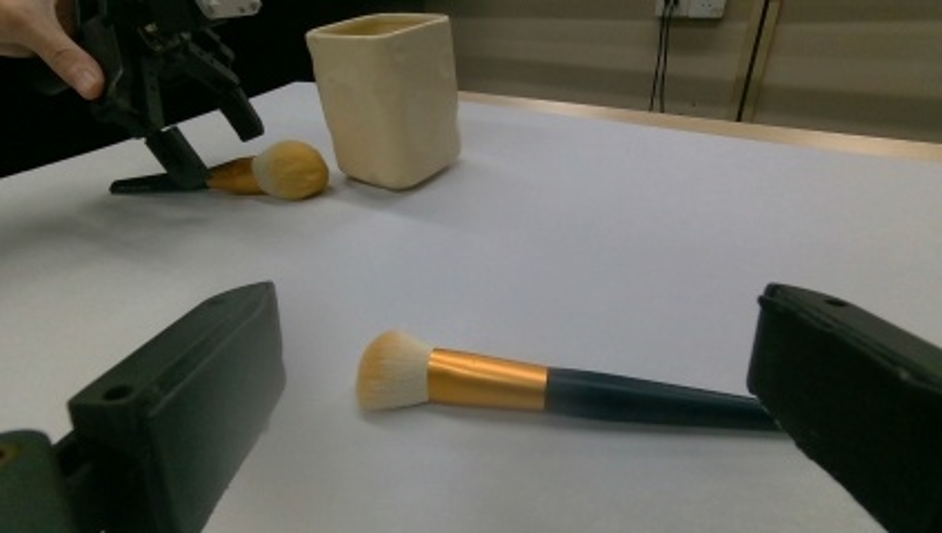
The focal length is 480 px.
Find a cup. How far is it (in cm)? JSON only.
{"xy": [381, 54], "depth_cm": 29.8}
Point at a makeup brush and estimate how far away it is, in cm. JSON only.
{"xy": [414, 371], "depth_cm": 18.7}
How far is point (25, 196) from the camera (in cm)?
41.2
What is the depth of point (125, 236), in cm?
33.6
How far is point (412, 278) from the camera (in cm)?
26.8
